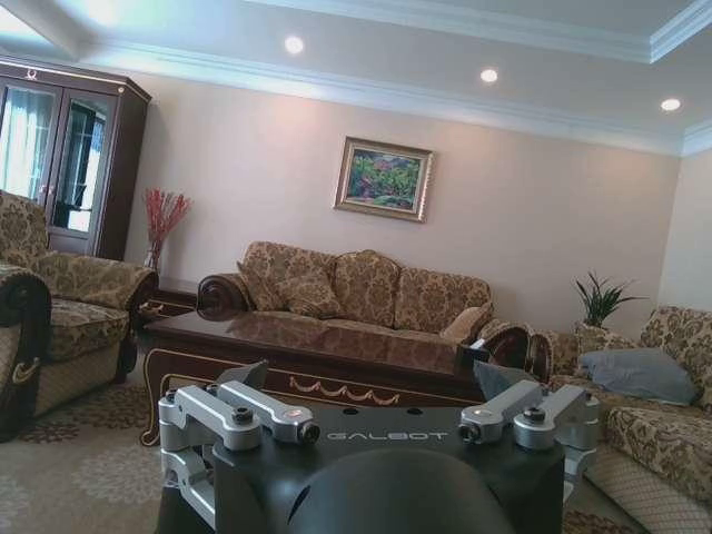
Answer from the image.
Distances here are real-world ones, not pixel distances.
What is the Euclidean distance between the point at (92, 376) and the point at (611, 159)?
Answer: 425 cm
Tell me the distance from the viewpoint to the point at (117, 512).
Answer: 135 cm
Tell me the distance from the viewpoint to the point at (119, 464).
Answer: 162 cm
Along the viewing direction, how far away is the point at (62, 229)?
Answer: 351 cm
